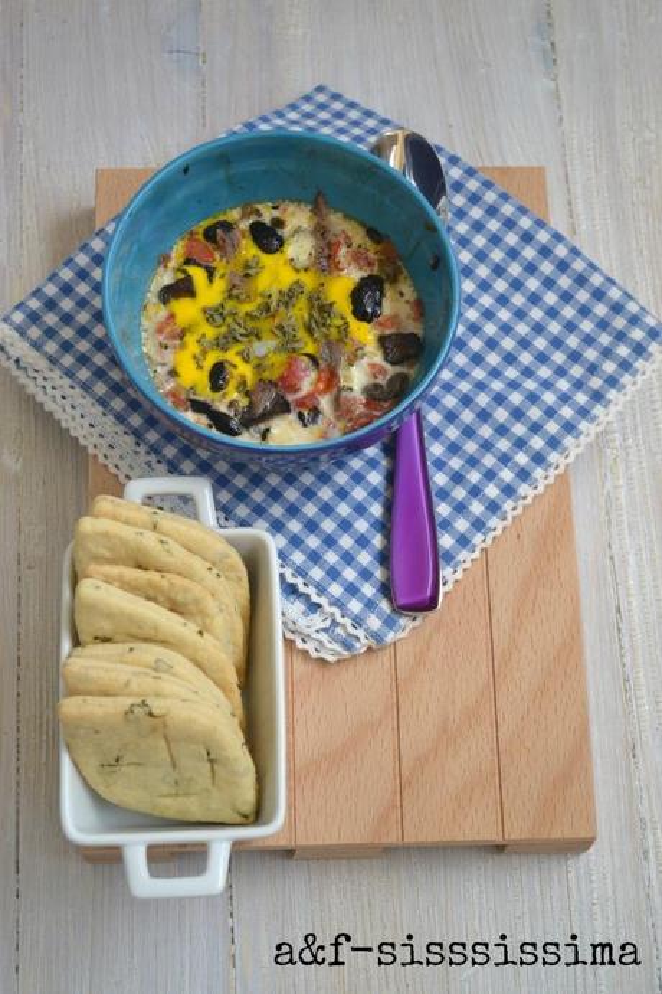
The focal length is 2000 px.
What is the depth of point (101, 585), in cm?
72.5
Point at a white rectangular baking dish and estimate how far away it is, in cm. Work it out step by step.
Location: (258, 713)
Edges: (160, 895), (206, 480)
Size in the image = sqrt((206 - 160)**2 + (895 - 480)**2) = 418 px
Actual size ~ 15.3 cm
Depth = focal length * actual size / size in the image = 2000 * 15.3 / 418 = 73.2 cm
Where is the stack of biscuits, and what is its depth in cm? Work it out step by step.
Location: (160, 666)
Edges: (140, 504), (180, 818)
Size in the image = sqrt((180 - 140)**2 + (818 - 504)**2) = 317 px
Actual size ~ 11.5 cm
Depth = focal length * actual size / size in the image = 2000 * 11.5 / 317 = 72.6 cm
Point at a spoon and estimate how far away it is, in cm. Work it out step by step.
Location: (409, 435)
Edges: (413, 133), (413, 612)
Size in the image = 612 - 133 = 479 px
Actual size ~ 19.3 cm
Depth = focal length * actual size / size in the image = 2000 * 19.3 / 479 = 80.6 cm
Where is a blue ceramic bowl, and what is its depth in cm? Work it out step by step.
Location: (278, 182)
Edges: (108, 251), (454, 260)
Size in the image = sqrt((454 - 108)**2 + (260 - 251)**2) = 346 px
Actual size ~ 13.9 cm
Depth = focal length * actual size / size in the image = 2000 * 13.9 / 346 = 80.3 cm
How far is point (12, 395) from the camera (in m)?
0.87
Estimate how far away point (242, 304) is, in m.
0.80
